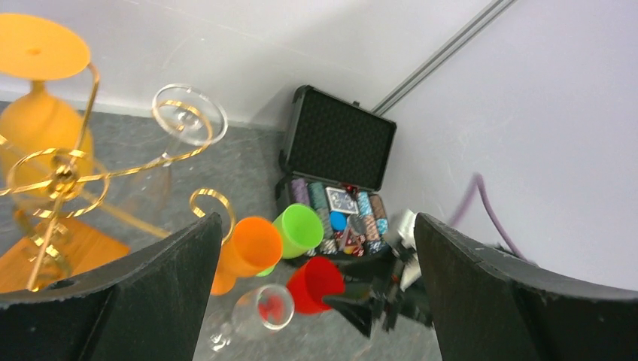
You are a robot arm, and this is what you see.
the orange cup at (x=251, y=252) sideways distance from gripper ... 5 in to the left
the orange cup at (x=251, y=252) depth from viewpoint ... 21 in
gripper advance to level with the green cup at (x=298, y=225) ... 9 in
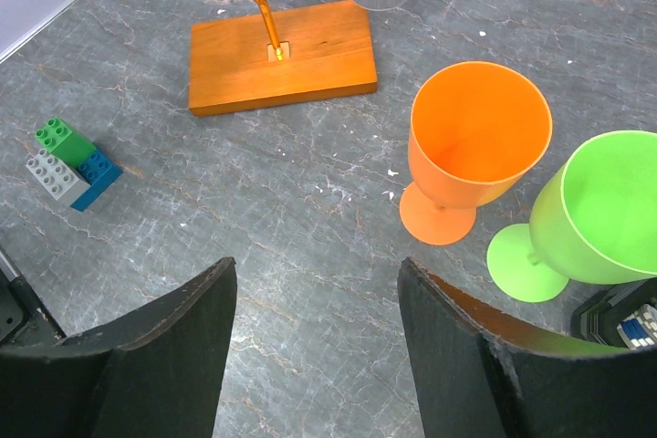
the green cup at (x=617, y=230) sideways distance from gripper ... 8 in to the right
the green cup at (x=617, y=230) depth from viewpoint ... 11 in
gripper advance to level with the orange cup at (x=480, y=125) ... 6 in
